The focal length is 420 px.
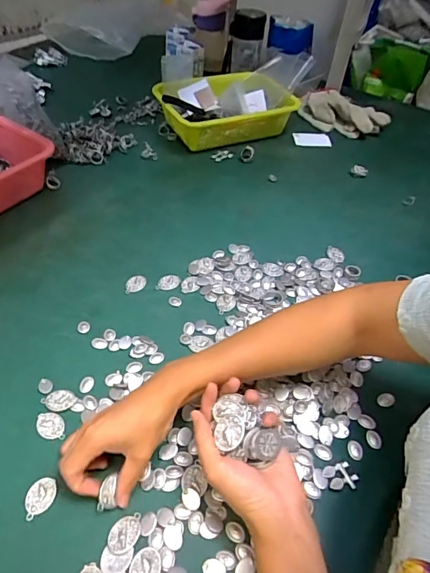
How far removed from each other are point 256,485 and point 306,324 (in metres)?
0.149

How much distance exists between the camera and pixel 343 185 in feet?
2.602

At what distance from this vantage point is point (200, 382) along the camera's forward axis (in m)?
0.394

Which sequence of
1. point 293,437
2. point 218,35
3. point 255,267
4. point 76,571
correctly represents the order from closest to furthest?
1. point 76,571
2. point 293,437
3. point 255,267
4. point 218,35

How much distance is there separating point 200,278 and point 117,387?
7.83 inches

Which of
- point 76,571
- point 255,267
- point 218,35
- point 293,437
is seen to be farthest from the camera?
point 218,35

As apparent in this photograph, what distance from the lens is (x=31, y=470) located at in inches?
15.93

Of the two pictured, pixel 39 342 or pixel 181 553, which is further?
pixel 39 342

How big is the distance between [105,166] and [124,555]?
633mm

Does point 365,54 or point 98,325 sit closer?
point 98,325

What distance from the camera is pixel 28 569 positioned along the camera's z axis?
1.149 feet

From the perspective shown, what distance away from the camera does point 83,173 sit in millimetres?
764

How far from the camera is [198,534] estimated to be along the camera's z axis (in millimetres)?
377

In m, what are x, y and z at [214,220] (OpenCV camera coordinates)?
(-0.001, -0.107, 0.685)

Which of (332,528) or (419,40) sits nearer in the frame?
(332,528)

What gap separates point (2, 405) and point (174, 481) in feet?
0.650

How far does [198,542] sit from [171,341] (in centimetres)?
21.9

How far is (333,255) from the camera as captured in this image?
645 millimetres

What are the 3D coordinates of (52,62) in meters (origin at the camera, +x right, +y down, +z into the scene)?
(-0.430, -0.591, 1.110)

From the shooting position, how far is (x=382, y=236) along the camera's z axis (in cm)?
70.1

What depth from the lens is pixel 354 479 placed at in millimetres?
420

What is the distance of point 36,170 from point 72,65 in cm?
65.0

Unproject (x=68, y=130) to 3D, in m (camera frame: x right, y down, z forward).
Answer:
(-0.290, -0.309, 0.831)
